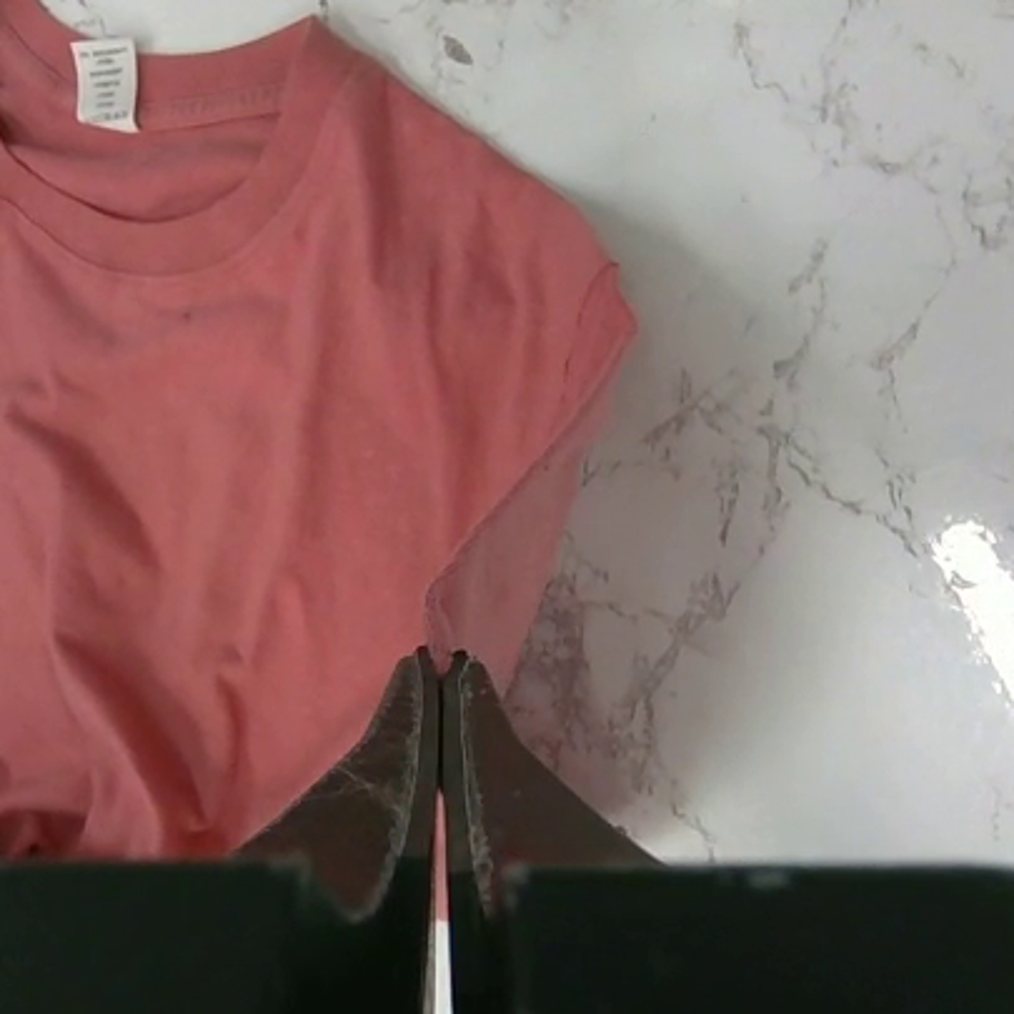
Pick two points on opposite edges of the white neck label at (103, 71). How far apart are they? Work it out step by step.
Real size ≈ 3.5 cm
Opposite edges: (103, 38), (103, 128)
Size in pixels = 128 − 38 = 90 px
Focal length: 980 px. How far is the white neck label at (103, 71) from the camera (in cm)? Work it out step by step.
Distance = focal length × real size ÷ size in pixels = 980 × 3.5 ÷ 90 = 38.1 cm
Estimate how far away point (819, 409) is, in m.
0.283
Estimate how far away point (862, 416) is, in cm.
27.9
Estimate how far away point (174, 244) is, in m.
0.368
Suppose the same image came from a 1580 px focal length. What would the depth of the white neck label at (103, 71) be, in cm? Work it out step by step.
Distance = focal length × real size ÷ size in pixels = 1580 × 3.5 ÷ 90 = 61.4 cm
